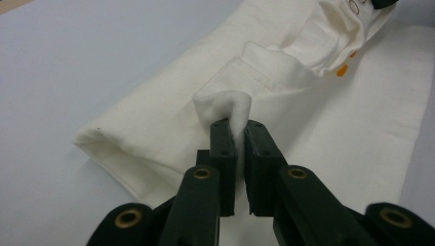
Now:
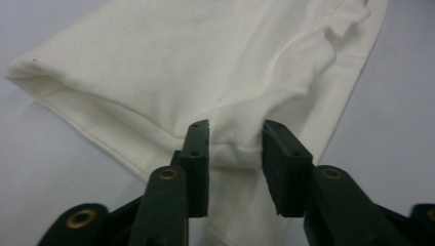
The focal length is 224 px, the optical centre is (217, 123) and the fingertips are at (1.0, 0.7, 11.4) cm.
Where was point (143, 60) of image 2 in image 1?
[195, 126]
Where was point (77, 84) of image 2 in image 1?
[133, 149]
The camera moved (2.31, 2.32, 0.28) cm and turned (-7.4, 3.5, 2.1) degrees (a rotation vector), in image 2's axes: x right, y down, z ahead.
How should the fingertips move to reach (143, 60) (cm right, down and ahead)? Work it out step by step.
Same point in image 1: (195, 126)
Lens distortion: small
Without the rotation = (195, 126) rotated by (7.4, -3.5, -2.1) degrees = (180, 98)
Shift in y = 98 - 60 = 38 px
Pixels from centre = 98 - 123 = -25 px
Depth = (focal length · move down - pixels from centre · move ahead) / shift = (224 · 2.32 - (-25) · 0.28) / 38 = (519.68 - (-7)) / 38 = 526.68 / 38 = 13.9 cm
Right of the camera = (x - centre x) · depth / focal length = (143 - 217) · 13.9 / 224 = -4.6 cm
Down from the camera = (y - centre y) · depth / focal length = (60 - 123) · 13.9 / 224 = -3.9 cm
From the fingertips = (right, down, depth) - fingertips = (-4.6, -3.9, 13.9) - (1.0, 0.7, 11.4) = (-5.6, -4.6, 2.5) cm
Is that point where the fingertips would close? no
